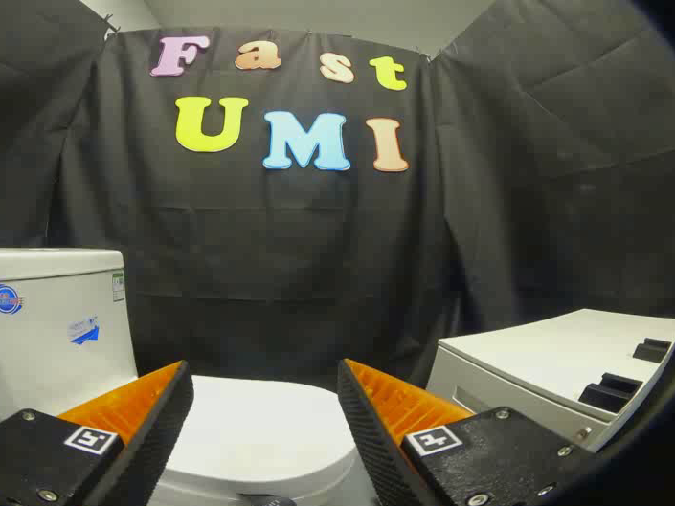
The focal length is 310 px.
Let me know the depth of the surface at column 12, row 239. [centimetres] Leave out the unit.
66.9

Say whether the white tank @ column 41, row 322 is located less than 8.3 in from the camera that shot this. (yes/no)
no

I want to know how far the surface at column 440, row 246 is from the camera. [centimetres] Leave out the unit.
134.0

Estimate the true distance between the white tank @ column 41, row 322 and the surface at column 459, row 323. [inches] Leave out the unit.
53.9

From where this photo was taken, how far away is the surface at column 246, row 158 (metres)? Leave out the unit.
1.210

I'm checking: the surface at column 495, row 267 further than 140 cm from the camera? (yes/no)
no

